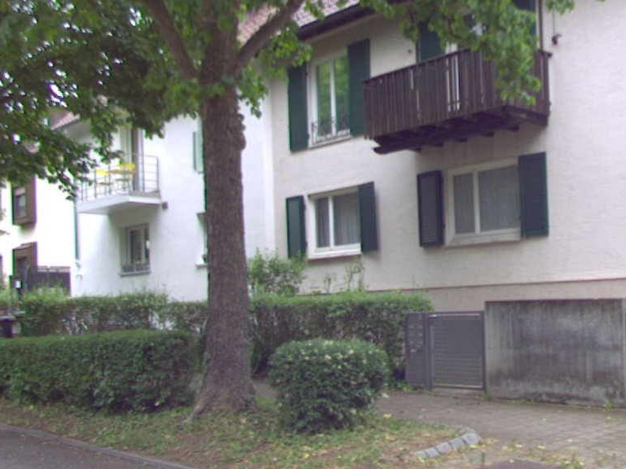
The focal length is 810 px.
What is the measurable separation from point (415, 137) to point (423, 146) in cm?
39

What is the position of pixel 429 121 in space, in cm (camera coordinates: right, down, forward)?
(196, -184, 1361)

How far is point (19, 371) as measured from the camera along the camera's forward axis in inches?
423

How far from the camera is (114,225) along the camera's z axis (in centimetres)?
2449

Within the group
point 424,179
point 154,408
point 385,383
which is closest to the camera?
point 385,383

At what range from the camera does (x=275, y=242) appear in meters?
18.9

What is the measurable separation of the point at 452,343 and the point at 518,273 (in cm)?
317

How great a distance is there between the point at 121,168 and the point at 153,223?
161 centimetres

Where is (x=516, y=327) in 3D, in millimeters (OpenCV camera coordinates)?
(2562, 1134, 9955)

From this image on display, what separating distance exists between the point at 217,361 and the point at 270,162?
11.1m

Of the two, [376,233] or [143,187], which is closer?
[376,233]

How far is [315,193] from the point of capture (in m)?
17.8

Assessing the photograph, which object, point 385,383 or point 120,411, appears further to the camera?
point 120,411

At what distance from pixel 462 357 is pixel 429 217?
15.4 feet

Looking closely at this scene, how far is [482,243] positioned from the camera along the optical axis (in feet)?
46.8

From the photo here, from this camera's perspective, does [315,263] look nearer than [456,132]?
No

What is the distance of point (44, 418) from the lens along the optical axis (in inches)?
389

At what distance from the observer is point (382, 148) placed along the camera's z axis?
14.7 meters

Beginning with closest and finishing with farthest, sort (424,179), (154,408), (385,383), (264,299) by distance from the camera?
(385,383), (154,408), (424,179), (264,299)

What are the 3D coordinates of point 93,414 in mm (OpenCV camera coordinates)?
(-2459, 2000, 9631)

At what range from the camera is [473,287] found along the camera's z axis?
560 inches

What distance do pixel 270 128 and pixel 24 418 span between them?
10.3m

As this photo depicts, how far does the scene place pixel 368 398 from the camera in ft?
24.2
